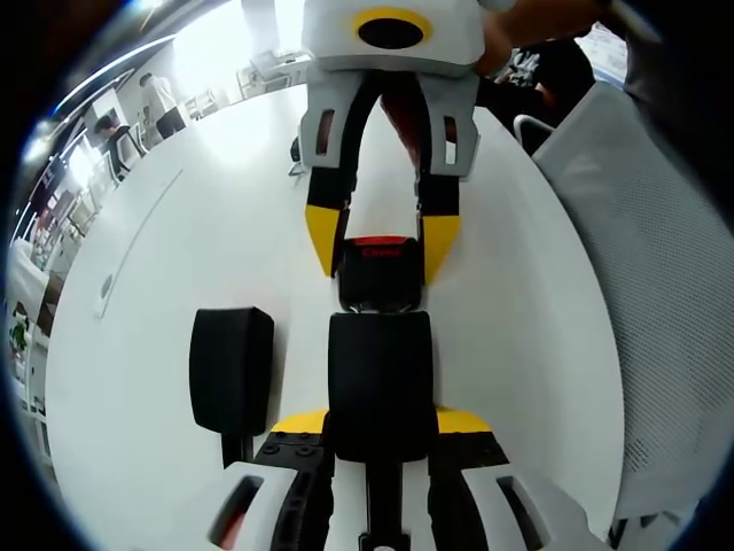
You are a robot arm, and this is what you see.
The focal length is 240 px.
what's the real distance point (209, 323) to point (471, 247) 18.4 cm
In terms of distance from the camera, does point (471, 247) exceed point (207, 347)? yep
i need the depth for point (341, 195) 12.6 cm
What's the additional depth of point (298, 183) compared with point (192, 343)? 10.2 cm
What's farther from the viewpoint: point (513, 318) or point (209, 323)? point (513, 318)
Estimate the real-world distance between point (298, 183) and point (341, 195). 11.7 cm
